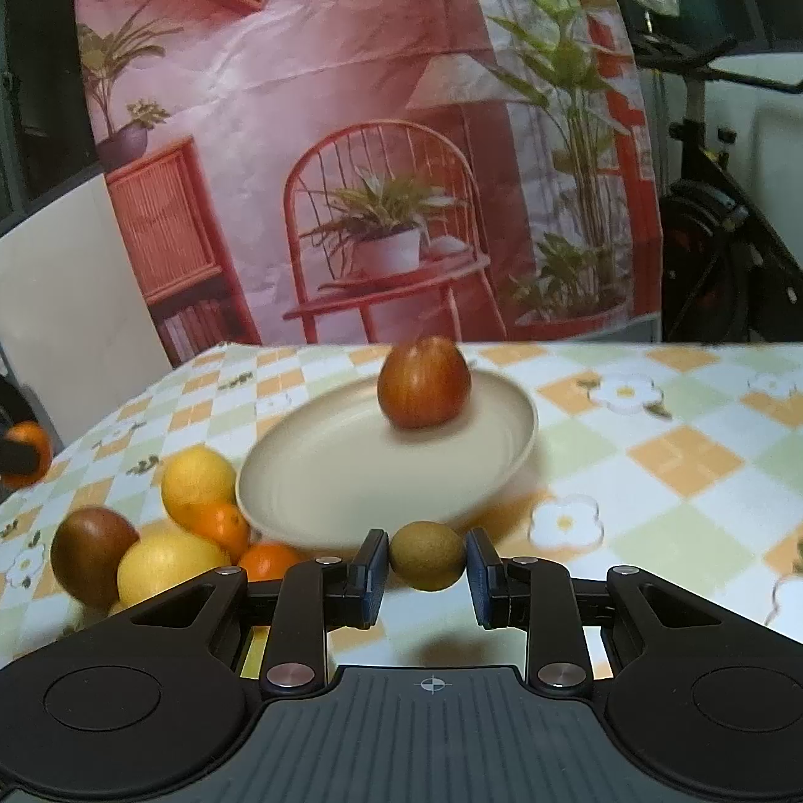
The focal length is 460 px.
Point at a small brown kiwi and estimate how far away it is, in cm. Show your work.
Position in the image: (428, 556)
Opposite edges: (428, 521), (428, 591)
Size in pixels = 591 - 521 = 70 px
Real size ≈ 2.1 cm
Distance from the camera = focal length × real size / size in pixels = 460 × 2.1 / 70 = 13.8 cm
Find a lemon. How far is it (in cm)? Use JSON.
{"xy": [197, 477], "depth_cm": 25.7}
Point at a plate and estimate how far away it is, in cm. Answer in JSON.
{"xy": [301, 494], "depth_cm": 29.4}
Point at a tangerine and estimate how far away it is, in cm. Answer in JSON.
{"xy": [220, 525], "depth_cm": 23.7}
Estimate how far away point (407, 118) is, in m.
0.777
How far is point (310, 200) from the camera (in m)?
0.812
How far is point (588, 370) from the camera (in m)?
0.364
